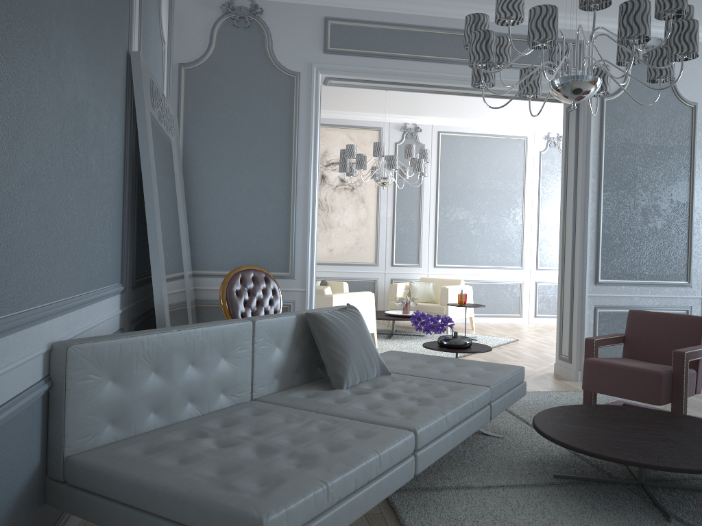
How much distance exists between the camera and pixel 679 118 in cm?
473

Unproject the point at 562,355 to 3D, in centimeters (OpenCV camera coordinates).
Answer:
(167, 82, 481)

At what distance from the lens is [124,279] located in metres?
2.66

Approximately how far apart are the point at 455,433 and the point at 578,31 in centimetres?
180

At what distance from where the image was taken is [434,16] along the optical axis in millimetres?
4399

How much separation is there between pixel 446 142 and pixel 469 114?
0.54 meters

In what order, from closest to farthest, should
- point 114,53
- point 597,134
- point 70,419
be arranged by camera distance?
point 70,419, point 114,53, point 597,134

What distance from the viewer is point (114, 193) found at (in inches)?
96.9

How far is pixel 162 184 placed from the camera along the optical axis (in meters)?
3.10

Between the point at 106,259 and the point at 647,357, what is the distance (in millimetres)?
3125

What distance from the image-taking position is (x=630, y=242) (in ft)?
15.3

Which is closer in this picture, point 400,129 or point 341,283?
point 341,283

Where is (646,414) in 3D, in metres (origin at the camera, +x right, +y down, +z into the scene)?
(1.36, 0.74, 2.80)

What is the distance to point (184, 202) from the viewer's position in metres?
3.99

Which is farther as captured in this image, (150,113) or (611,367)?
(611,367)

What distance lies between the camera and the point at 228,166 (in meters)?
4.17

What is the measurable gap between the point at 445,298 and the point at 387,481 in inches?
209

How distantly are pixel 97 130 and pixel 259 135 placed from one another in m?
2.09

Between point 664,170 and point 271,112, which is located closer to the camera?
point 271,112

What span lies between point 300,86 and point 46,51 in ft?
9.02

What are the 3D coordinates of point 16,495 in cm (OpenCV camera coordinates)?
(-82, 59, 148)

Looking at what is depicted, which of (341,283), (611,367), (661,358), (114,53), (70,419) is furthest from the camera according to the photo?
(341,283)

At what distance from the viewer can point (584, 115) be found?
461 centimetres
